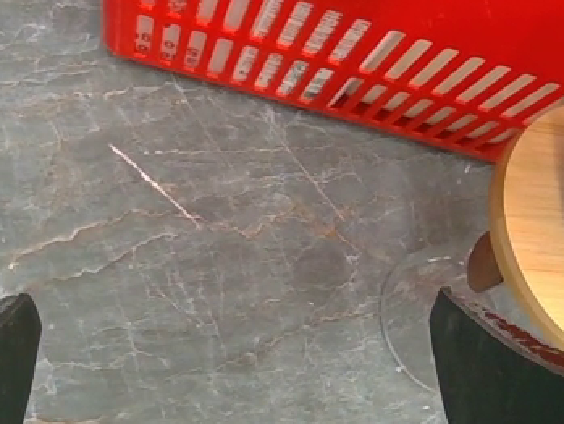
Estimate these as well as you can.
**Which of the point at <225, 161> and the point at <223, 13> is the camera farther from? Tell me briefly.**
The point at <225, 161> is the more distant one.

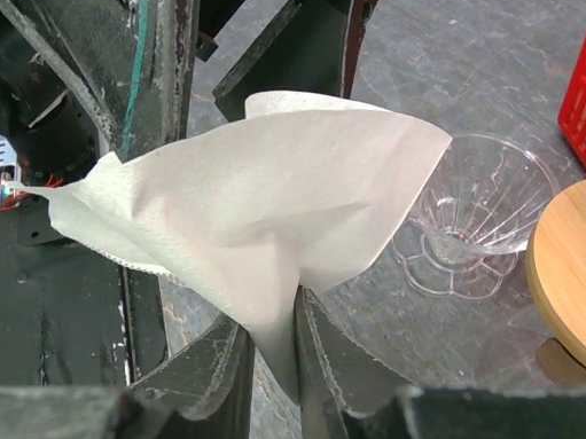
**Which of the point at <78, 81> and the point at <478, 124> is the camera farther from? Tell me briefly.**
The point at <478, 124> is the more distant one.

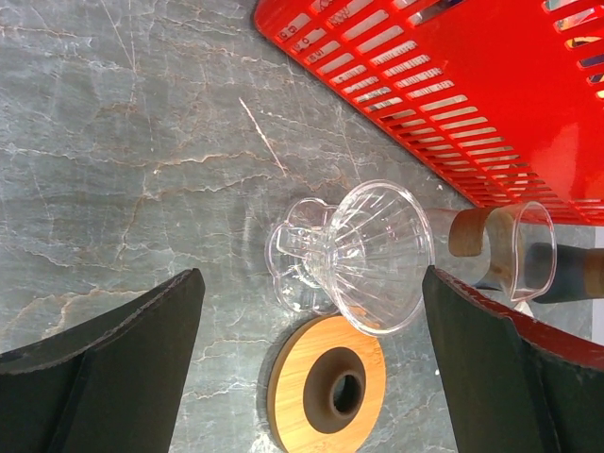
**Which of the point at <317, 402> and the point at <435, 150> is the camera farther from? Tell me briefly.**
The point at <435, 150> is the more distant one.

